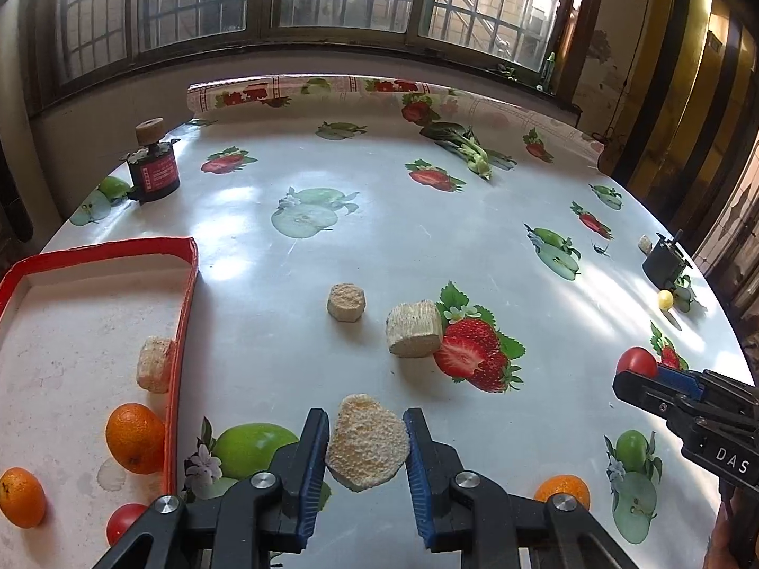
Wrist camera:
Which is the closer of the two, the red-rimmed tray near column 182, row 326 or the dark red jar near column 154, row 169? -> red-rimmed tray
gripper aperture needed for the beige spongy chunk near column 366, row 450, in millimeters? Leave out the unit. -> 25
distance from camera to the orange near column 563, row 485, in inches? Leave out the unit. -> 5.5
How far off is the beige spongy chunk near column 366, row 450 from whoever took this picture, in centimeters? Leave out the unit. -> 10.0
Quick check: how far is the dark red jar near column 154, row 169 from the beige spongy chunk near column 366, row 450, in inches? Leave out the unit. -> 14.2
